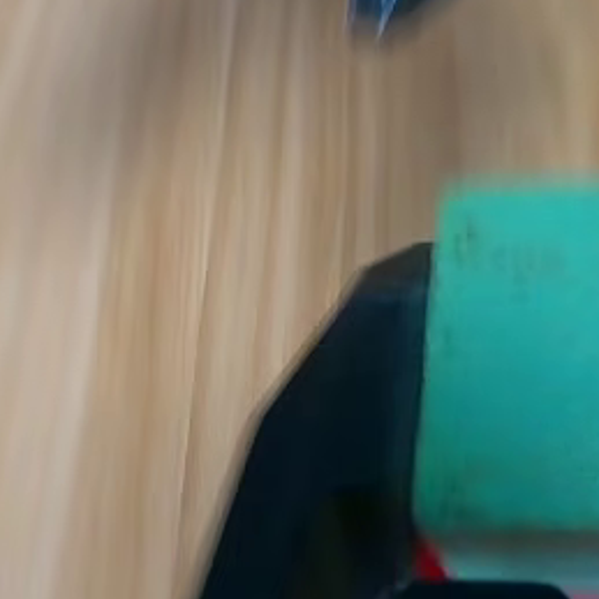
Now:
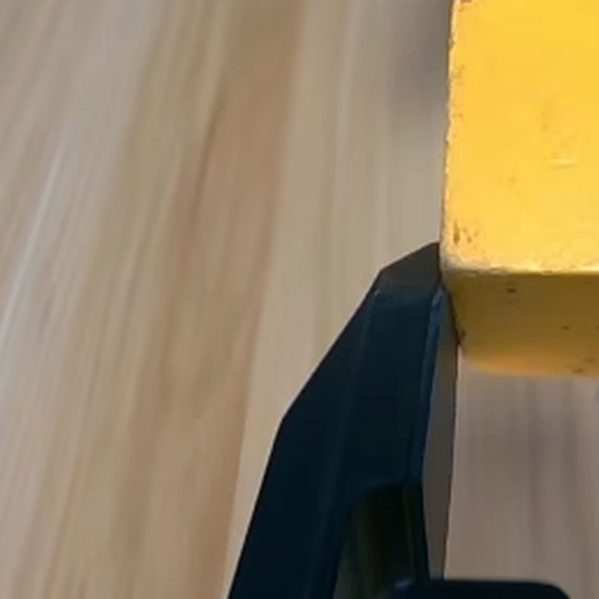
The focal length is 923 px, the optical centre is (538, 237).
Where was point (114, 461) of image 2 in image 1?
out of view
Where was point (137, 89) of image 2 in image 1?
out of view
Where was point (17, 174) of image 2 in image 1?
out of view
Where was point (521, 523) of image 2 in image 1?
out of view
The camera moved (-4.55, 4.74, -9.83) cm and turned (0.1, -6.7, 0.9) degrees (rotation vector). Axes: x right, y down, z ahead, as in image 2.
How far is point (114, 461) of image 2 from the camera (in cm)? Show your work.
Same point in image 1: out of view, so can't triangulate
Estimated depth: about 26.5 cm
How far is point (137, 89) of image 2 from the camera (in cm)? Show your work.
Same point in image 1: out of view, so can't triangulate
Estimated depth: about 35.2 cm
